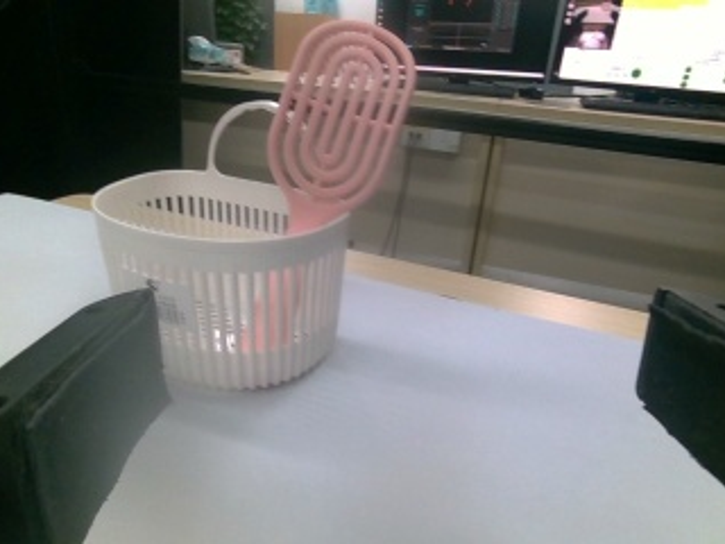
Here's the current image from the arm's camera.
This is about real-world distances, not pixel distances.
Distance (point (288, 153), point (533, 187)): 123.4 cm
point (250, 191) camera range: 34.9 cm
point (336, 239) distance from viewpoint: 28.8 cm
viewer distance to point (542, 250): 144.9 cm
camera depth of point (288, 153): 29.2 cm
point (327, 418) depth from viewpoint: 27.6 cm
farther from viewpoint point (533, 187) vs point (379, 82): point (533, 187)
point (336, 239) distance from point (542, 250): 128.2 cm
